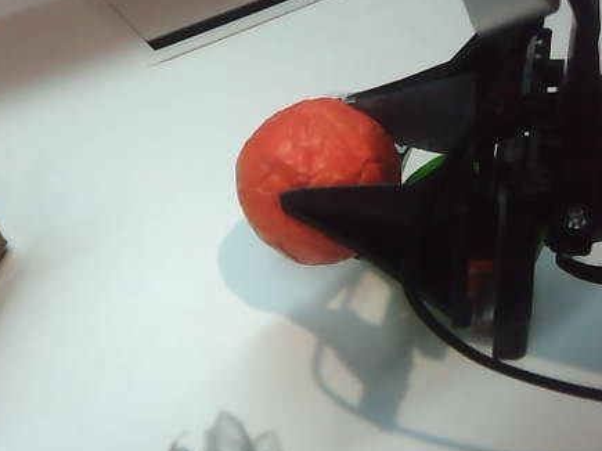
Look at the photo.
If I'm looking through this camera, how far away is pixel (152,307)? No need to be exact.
0.35 m.
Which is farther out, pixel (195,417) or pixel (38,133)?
Pixel (38,133).
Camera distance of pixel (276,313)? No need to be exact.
0.36 m.
